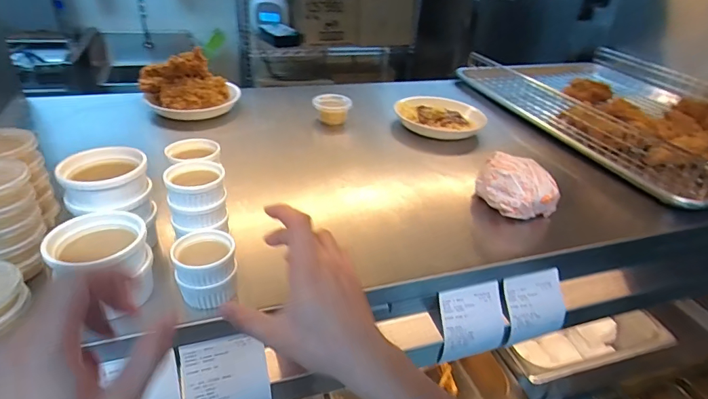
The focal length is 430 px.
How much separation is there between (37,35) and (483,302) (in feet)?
7.116

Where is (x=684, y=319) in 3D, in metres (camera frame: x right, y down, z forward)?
(0.840, 0.304, 1.099)

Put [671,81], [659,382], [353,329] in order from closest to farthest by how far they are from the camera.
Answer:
[353,329]
[659,382]
[671,81]

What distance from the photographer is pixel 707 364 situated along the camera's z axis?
96.4 centimetres

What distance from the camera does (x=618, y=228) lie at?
2.657 feet

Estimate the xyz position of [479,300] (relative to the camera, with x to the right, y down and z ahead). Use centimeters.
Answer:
(14.6, 11.7, 50.3)

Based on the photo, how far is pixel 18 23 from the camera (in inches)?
71.52

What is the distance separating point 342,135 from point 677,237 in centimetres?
58.1

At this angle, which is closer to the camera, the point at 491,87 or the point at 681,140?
the point at 681,140

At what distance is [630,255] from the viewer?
81.5 cm

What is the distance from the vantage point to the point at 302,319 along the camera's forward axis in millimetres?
326

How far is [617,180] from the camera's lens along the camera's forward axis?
2.358ft

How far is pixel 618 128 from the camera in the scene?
2.390 ft

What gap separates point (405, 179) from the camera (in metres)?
0.645

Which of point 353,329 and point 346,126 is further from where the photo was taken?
point 346,126

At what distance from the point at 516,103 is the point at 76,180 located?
0.834m

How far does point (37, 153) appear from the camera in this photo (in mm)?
470

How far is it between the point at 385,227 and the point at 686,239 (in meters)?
0.526

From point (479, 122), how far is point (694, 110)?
1.542ft

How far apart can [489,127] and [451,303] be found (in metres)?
0.617

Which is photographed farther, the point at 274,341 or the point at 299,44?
the point at 299,44

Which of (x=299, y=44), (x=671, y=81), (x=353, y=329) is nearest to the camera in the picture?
(x=353, y=329)

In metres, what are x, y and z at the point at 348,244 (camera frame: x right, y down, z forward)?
(-0.006, 0.054, 0.514)
